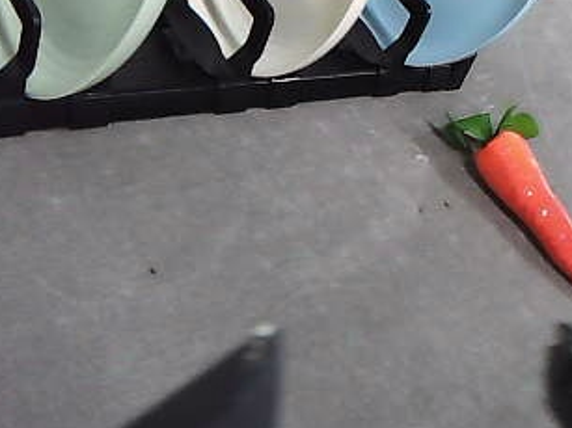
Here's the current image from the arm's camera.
[request] What's the distance from my viewpoint to the point at (340, 374)? I need it in inches. Digits only.
[reply] 18.0
[request] The point at (503, 162) or the point at (185, 319), farther from camera?
[reply] point at (503, 162)
[request] Give me the range from the camera to the point at (243, 218). I need it in inches. Digits only.
[reply] 20.5
[request] what is distance of the point at (511, 352) to the camera
I need it in inches. Digits only.
[reply] 19.8
[request] Say whether the point at (485, 259) is located less than 10 in from the camera that shot this.
[reply] no
[request] At what distance from the camera does the point at (241, 376) appear? I need it in inches. Digits only.
[reply] 4.4
[request] In the actual world, the point at (511, 352) is how far from the point at (503, 162)? I need it in inches. Digits only.
[reply] 6.1
[request] dist the point at (185, 319) to the point at (340, 374)? I need it in inches. Digits only.
[reply] 3.4
